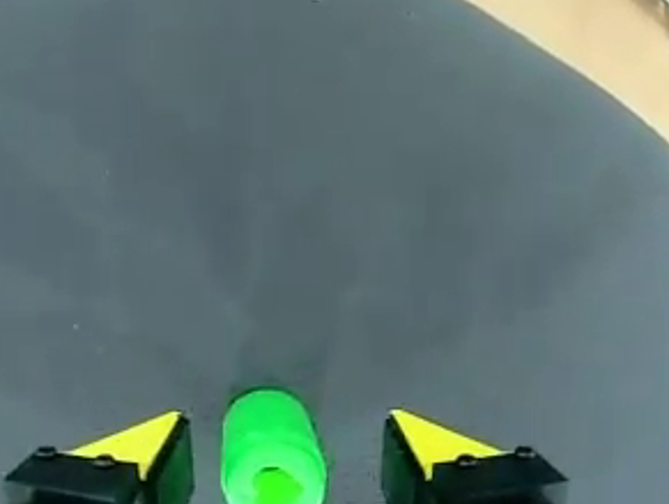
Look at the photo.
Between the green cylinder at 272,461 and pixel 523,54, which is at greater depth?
pixel 523,54
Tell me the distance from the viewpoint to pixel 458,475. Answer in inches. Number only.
3.2
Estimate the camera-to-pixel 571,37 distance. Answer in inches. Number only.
41.3
